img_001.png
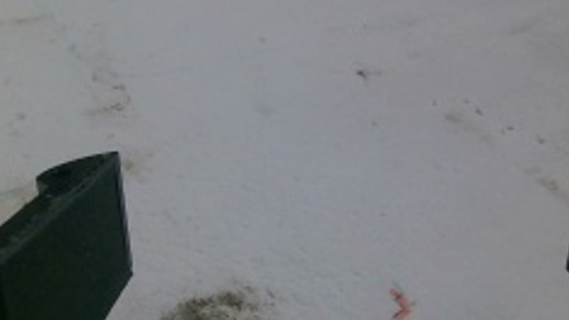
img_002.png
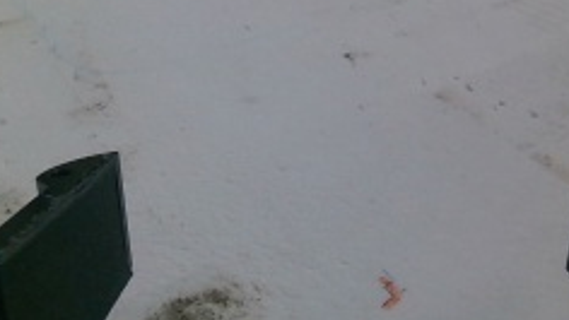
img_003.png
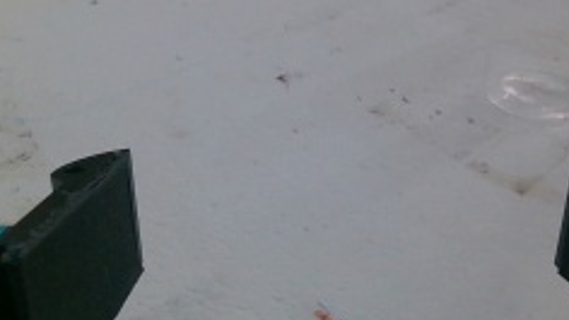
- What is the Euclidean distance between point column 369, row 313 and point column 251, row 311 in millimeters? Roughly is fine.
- Approximately 34 millimeters
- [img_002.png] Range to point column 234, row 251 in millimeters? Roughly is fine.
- Approximately 160 millimeters
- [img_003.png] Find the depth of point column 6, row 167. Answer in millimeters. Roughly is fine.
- Approximately 205 millimeters
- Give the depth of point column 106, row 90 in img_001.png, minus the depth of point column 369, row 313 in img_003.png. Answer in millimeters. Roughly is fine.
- 83 millimeters
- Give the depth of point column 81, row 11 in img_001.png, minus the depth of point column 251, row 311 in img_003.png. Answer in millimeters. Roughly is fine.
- 142 millimeters
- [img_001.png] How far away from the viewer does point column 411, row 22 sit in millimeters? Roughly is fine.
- Approximately 316 millimeters
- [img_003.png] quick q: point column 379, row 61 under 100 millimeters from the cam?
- Nope
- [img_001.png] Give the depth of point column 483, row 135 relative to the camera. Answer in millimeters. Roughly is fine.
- Approximately 226 millimeters
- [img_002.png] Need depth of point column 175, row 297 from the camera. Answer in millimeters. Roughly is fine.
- Approximately 147 millimeters
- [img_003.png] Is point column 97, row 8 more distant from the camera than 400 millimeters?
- Nope
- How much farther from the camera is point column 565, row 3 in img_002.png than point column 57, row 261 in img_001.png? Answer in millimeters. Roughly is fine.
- 242 millimeters
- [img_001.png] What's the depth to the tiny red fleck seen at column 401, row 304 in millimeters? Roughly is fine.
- Approximately 153 millimeters
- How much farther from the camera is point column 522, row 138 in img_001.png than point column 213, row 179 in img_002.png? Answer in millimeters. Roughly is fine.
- 42 millimeters
